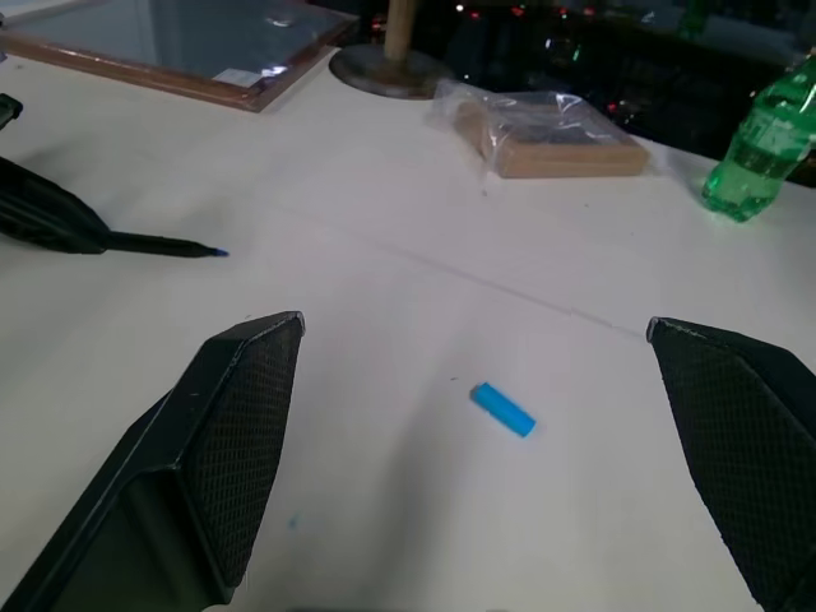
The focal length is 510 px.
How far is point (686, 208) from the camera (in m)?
0.50
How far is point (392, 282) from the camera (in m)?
0.33
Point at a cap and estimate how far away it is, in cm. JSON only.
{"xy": [502, 411], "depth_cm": 25.2}
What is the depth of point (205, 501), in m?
0.06
